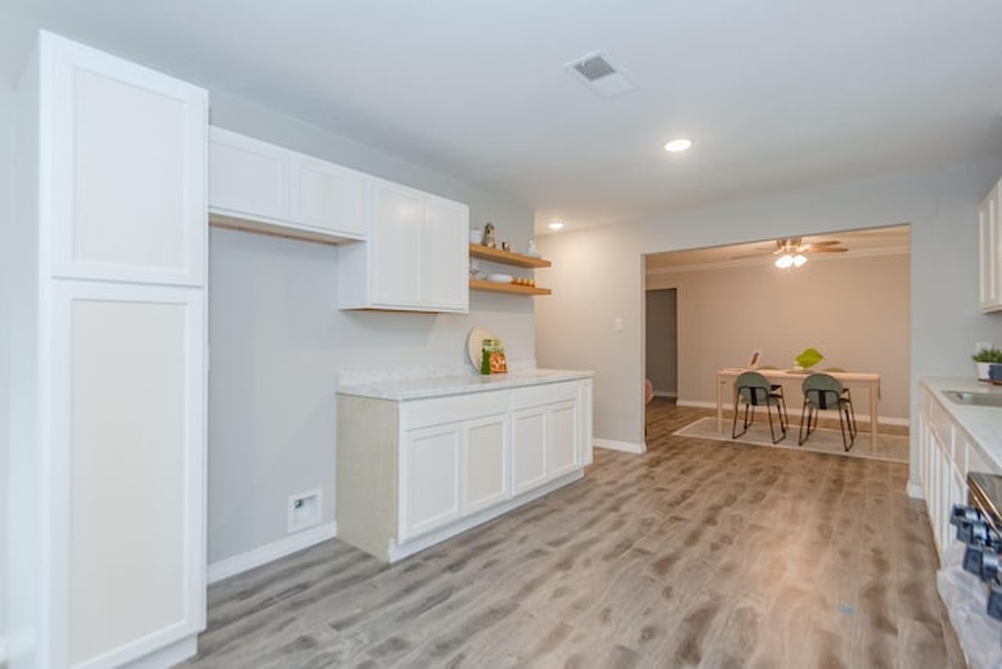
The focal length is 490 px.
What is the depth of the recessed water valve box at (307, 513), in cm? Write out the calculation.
Edges: (305, 491), (305, 529)
Actual size ~ 20.7 cm
Apparent size = 529 - 491 = 38 px
Distance from the camera = focal length * actual size / apparent size = 490 * 20.7 / 38 = 266.9 cm
